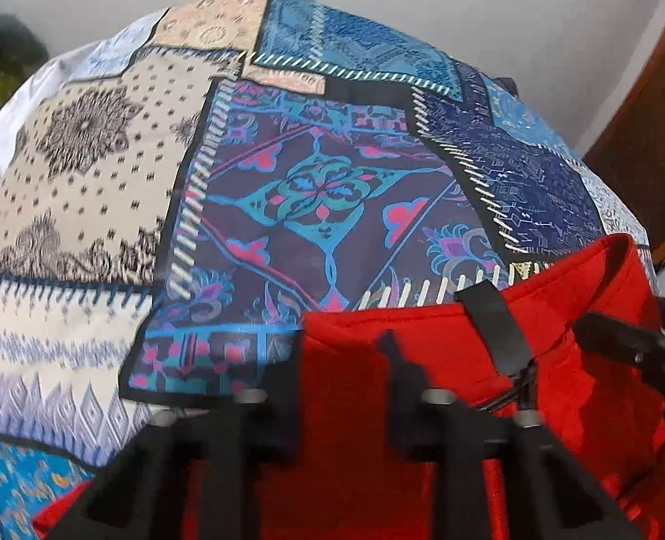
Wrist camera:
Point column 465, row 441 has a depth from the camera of 57 mm.
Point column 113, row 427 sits 101 mm from the camera.
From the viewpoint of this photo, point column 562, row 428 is 89 mm away.
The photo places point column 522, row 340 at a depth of 111 mm.
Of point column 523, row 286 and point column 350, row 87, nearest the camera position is point column 523, row 286.
